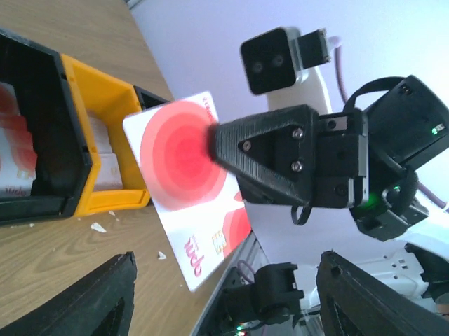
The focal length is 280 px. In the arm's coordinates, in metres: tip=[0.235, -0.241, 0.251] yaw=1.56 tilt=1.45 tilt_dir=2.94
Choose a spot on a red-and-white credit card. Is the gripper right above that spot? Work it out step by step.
Red-and-white credit card: pixel (195, 195)
Going straight down, the gripper lands: left of the picture
Error right in the picture: about -0.002 m
Error up in the picture: about 0.043 m
Picture right, in the arm's axes = (cos(yaw), sin(yaw)) = (cos(1.56), sin(1.56)) = (0.011, 1.000)
Picture up, in the arm's axes = (-sin(yaw), cos(yaw)) = (-1.000, 0.011)
Move = error right * picture right + error up * picture up = -0.002 * (0.011, 1.000) + 0.043 * (-1.000, 0.011) = (-0.043, -0.002) m
New position = tip + move = (0.235, -0.241) + (-0.043, -0.002) = (0.192, -0.243) m
Length of the move = sqrt((-0.043)^2 + (-0.002)^2) = 0.043 m
Lined up (within 0.02 m)? 0.043 >= 0.02, so no
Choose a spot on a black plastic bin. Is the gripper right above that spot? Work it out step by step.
Black plastic bin: pixel (31, 68)
Going straight down, the gripper lands: left of the picture
Error right in the picture: about -0.102 m, ignoring height (the point only appears right of the landing spot because of the viewpoint)
Error up in the picture: about 0.251 m
Picture right, in the arm's axes = (cos(yaw), sin(yaw)) = (cos(1.56), sin(1.56)) = (0.011, 1.000)
Picture up, in the arm's axes = (-sin(yaw), cos(yaw)) = (-1.000, 0.011)
Move = error right * picture right + error up * picture up = -0.102 * (0.011, 1.000) + 0.251 * (-1.000, 0.011) = (-0.252, -0.099) m
New position = tip + move = (0.235, -0.241) + (-0.252, -0.099) = (-0.017, -0.340) m
Length of the move = sqrt((-0.252)^2 + (-0.099)^2) = 0.271 m
Lined up (within 0.02 m)? 0.271 >= 0.02, so no
